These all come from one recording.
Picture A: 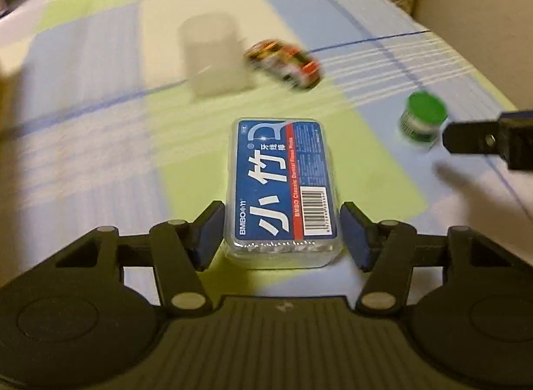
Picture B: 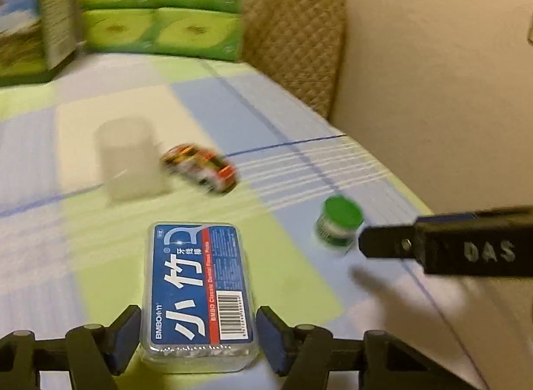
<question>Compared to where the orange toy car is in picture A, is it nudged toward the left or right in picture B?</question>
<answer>left</answer>
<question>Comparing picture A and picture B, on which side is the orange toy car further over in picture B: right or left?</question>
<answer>left</answer>
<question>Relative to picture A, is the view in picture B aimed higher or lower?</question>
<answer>higher</answer>
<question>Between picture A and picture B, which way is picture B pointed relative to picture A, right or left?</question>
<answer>right</answer>
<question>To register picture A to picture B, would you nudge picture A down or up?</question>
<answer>down</answer>
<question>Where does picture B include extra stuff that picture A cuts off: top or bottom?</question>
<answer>top</answer>
